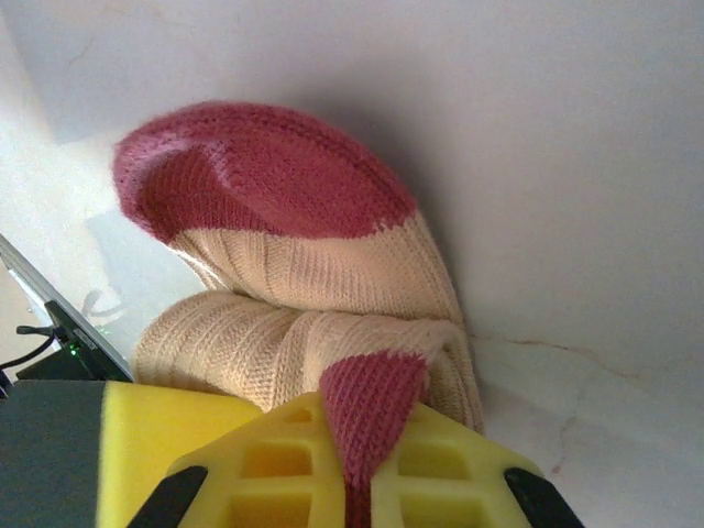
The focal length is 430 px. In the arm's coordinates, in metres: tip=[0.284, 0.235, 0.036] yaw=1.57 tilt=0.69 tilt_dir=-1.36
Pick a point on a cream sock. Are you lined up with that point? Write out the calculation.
Cream sock: pixel (298, 341)
Where the gripper would land if it went straight down: (416, 355)
Offset right in the image ≈ -0.019 m
Offset up in the image ≈ 0.009 m
Image right, in the arm's axes = (cos(yaw), sin(yaw)) = (cos(1.57), sin(1.57)) = (0.001, 1.000)
Image up, in the arm's axes = (-sin(yaw), cos(yaw)) = (-1.000, 0.001)
Move = offset right × image right + offset up × image up = -0.019 × (0.001, 1.000) + 0.009 × (-1.000, 0.001) = (-0.009, -0.019) m
Goal = tip + move = (0.284, 0.235) + (-0.009, -0.019) = (0.275, 0.216) m
Length of the move = √((-0.009)² + (-0.019)²) = 0.021 m
Lined up (within 0.02 m)? 0.021 ≥ 0.02, so no
